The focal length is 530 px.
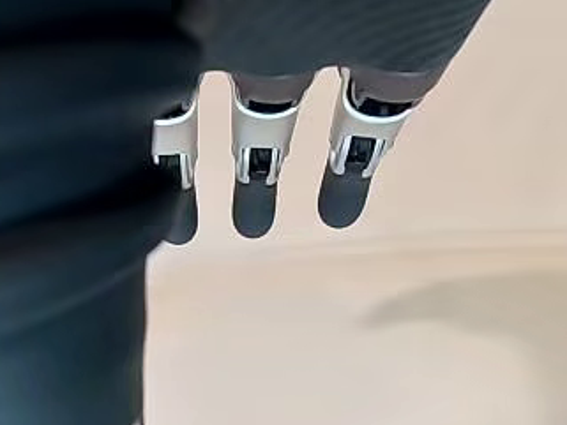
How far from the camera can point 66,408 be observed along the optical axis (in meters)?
0.058

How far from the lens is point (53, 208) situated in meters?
0.051

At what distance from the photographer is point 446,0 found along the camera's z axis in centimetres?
8.0

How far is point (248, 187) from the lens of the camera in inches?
6.89

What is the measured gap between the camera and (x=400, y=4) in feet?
0.255

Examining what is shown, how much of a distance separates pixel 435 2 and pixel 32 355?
6.9 centimetres

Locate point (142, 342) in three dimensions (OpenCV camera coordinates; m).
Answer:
(-0.019, 0.017, 0.068)

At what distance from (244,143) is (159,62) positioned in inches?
4.04

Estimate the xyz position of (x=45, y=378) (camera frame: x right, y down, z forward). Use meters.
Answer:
(-0.026, 0.018, 0.055)

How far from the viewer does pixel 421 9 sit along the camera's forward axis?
8.0cm

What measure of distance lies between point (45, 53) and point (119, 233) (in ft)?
0.066

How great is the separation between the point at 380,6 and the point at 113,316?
0.053 metres

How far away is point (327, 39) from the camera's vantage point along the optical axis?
0.081 metres

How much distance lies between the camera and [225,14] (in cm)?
7.0

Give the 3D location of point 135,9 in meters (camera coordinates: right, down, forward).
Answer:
(-0.014, -0.018, 0.050)

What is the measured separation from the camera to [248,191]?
177mm

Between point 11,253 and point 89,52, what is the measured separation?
2.0cm
